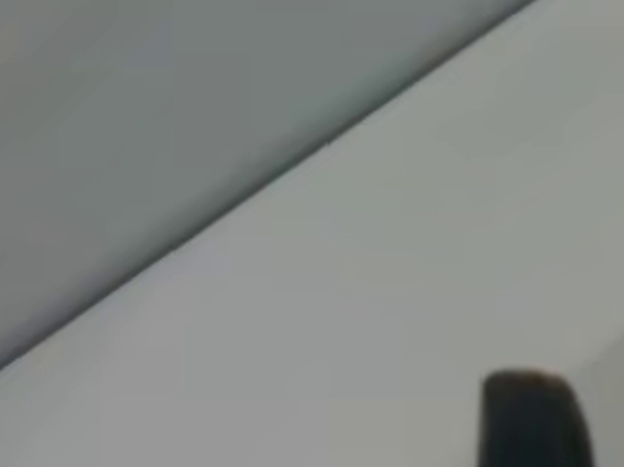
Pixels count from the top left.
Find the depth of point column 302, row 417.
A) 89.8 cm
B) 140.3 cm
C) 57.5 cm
C
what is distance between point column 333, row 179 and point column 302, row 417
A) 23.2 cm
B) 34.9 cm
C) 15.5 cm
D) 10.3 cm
D
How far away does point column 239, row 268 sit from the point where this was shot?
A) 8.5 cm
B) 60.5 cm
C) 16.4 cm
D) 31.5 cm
B
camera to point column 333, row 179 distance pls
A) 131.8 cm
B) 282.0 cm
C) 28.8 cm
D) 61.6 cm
D
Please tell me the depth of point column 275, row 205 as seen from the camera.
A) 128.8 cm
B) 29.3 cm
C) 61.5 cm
C
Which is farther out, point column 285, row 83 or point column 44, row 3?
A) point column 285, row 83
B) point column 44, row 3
A
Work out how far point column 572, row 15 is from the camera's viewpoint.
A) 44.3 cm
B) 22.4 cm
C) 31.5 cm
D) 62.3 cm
D
